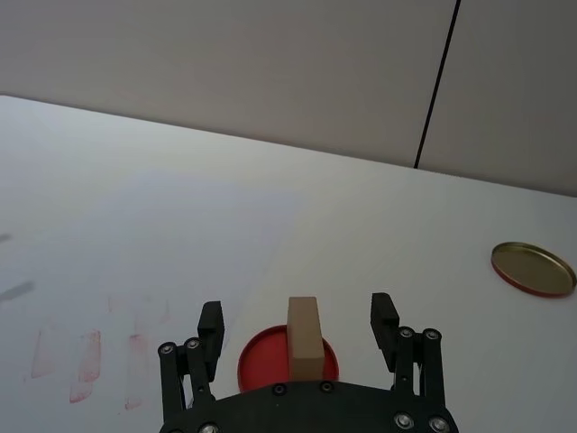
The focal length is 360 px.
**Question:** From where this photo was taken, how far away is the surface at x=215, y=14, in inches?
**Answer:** 17.7 inches.

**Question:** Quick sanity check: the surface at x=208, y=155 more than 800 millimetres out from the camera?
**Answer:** No.

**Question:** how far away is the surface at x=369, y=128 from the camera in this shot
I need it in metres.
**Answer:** 0.475 metres.

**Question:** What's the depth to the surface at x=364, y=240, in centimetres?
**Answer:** 36.0 centimetres.

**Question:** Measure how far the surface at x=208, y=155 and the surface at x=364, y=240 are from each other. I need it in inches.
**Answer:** 9.7 inches.

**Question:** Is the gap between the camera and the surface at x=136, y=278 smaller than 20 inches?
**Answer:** Yes.

